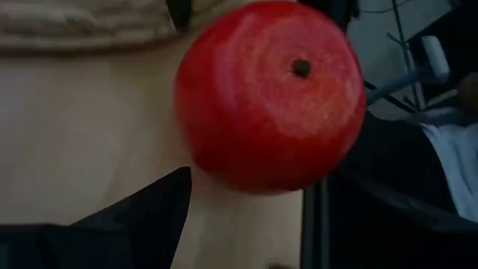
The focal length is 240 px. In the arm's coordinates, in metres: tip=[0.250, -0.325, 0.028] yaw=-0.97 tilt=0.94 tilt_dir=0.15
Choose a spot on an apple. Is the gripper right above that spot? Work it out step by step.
Apple: at (270, 95)
Spot straight below the gripper: (263, 179)
Error right in the picture ≈ -0.021 m (as if seen from straight overhead; perspective puts the point's pixel right of the landing spot)
Error up in the picture ≈ 0.017 m
Picture right, in the arm's axes = (cos(yaw), sin(yaw)) = (cos(-0.97), sin(-0.97)) = (0.565, -0.825)
Picture up, in the arm's axes = (-sin(yaw), cos(yaw)) = (0.825, 0.565)
Move = error right · picture right + error up · picture up = -0.021 · (0.565, -0.825) + 0.017 · (0.825, 0.565) = (0.002, 0.027) m
Target = tip + move = (0.250, -0.325) + (0.002, 0.027) = (0.252, -0.298) m
Distance to move = √(0.002² + 0.027²) = 0.027 m
Lined up (within 0.02 m)? 0.027 ≥ 0.02, so no
